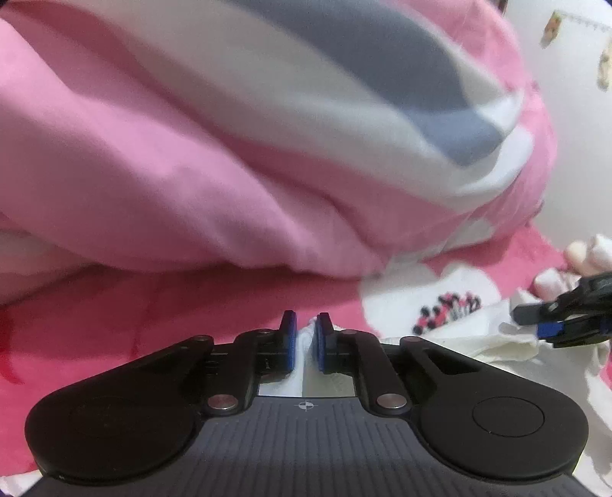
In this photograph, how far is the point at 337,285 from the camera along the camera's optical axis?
213mm

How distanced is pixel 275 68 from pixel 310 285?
0.147 m

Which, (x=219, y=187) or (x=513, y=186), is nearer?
(x=219, y=187)

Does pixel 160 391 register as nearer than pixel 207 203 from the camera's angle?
Yes

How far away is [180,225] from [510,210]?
35.7cm

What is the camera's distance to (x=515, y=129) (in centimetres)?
21.6

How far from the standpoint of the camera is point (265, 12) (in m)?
0.079

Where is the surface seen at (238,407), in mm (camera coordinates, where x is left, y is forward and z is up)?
(18, 63, -39)

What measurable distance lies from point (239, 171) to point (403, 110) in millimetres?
90

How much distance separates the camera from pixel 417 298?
0.229 meters

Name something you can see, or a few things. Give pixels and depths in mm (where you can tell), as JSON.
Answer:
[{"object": "bunched pink duvet", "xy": [191, 172], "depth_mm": 100}, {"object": "plain white wall", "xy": [574, 153]}]

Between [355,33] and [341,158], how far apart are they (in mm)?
66

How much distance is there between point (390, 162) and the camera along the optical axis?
15.4 centimetres

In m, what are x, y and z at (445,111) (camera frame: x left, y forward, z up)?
(-0.085, 0.146, 0.086)

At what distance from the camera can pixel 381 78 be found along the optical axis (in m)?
0.117

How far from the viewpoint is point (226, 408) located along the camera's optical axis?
61 millimetres

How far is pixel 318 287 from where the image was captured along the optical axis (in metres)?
0.207

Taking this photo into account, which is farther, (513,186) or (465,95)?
(513,186)
